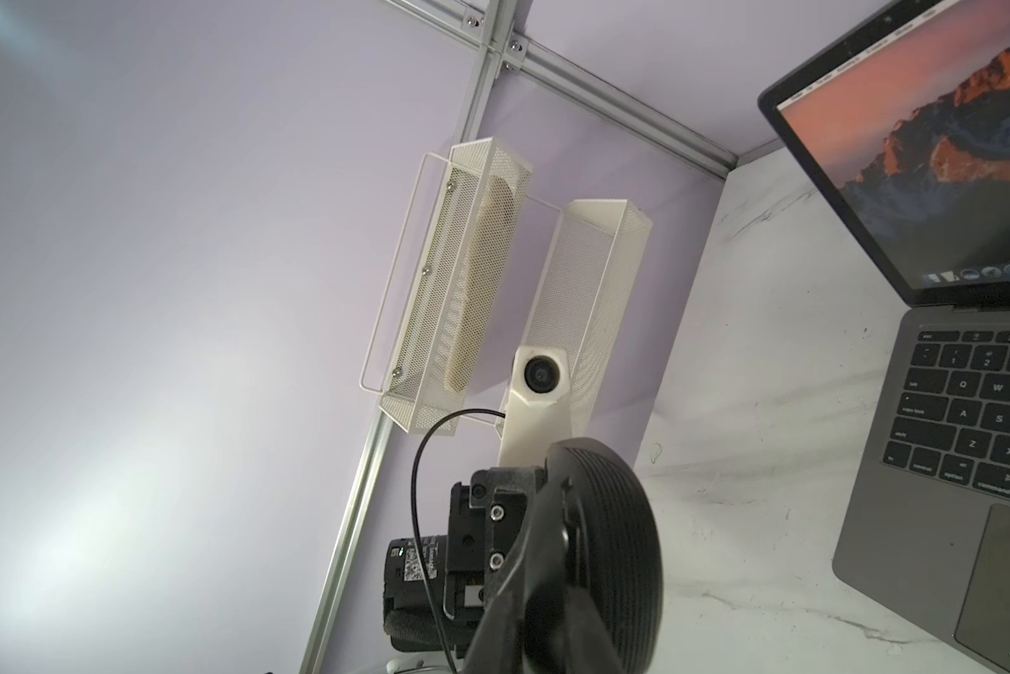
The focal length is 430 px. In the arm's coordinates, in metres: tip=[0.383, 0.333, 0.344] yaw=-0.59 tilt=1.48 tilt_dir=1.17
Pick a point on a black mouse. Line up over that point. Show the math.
Black mouse: pixel (622, 527)
Going straight down, the gripper lands at: (647, 641)
Error right in the image ~ 0.012 m (measured parallel to the ground, though from here the point appears left of the landing spot)
Error up in the image ~ 0.019 m
Image right, in the arm's axes = (cos(yaw), sin(yaw)) = (cos(-0.59), sin(-0.59)) = (0.831, -0.556)
Image up, in the arm's axes = (-sin(yaw), cos(yaw)) = (0.556, 0.831)
Move = error right * image right + error up * image up = 0.012 * (0.831, -0.556) + 0.019 * (0.556, 0.831) = (0.021, 0.009) m
New position = tip + move = (0.383, 0.333) + (0.021, 0.009) = (0.404, 0.342) m
Distance to move = sqrt(0.021**2 + 0.009**2) = 0.023 m
Lined up to begin with (within 0.02 m)? 0.023 >= 0.02, so no
